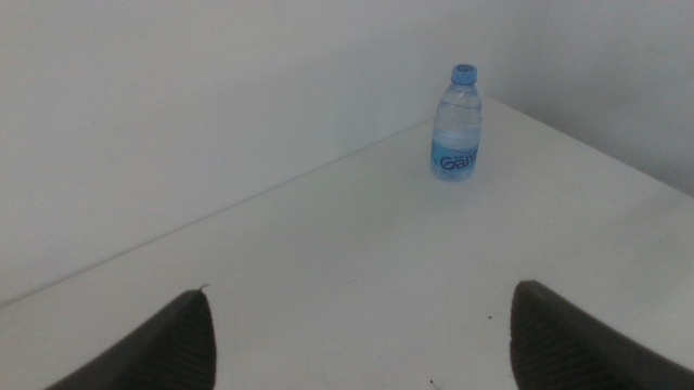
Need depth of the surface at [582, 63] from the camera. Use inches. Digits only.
34.9
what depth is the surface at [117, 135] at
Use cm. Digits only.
54.5
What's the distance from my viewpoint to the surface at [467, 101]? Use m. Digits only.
0.640
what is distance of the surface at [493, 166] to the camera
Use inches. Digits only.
28.6
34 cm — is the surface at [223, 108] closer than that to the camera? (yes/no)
No
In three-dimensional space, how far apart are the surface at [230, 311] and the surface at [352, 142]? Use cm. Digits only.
33.2
